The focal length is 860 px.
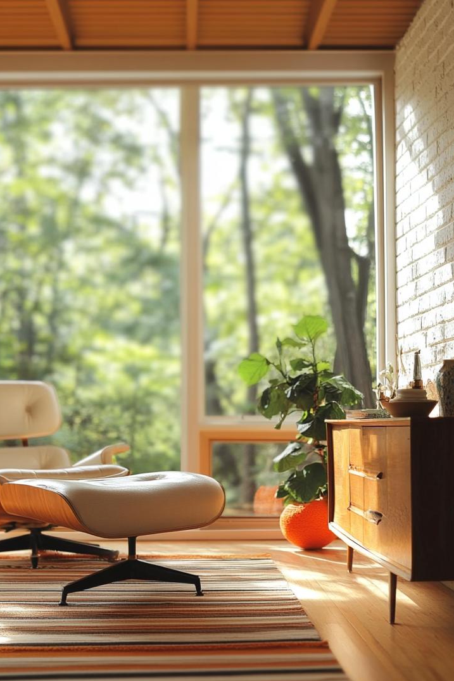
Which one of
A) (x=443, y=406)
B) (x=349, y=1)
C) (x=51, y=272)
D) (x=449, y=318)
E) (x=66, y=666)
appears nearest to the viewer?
(x=66, y=666)

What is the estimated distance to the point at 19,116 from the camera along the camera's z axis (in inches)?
286

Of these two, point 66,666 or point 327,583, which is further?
point 327,583

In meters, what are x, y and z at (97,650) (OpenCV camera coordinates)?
(-0.35, 0.83, 2.26)

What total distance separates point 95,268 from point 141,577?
4787 millimetres

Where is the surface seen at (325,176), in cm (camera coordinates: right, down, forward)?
(59, -97, 513)

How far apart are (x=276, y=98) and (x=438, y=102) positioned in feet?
6.21

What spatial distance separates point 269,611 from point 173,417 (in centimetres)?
431

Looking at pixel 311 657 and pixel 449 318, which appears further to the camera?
pixel 449 318

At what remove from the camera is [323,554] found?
13.4ft

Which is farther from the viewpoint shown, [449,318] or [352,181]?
[352,181]

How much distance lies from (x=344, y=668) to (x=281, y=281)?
4155 mm

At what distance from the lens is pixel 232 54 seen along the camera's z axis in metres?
4.67

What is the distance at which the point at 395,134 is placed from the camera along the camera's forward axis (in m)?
4.55

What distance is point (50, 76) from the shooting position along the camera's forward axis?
4.70 metres

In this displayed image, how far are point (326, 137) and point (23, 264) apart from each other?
125 inches

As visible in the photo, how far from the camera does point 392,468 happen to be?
2612 mm

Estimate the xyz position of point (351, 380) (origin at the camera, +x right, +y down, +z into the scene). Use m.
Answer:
(0.68, 0.21, 4.65)

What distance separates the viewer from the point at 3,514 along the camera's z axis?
3503 millimetres

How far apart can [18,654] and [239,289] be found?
426cm

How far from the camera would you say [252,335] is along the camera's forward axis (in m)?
6.09

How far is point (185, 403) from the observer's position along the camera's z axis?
4.68 m

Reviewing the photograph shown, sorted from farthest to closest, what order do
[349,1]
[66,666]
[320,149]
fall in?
[320,149]
[349,1]
[66,666]
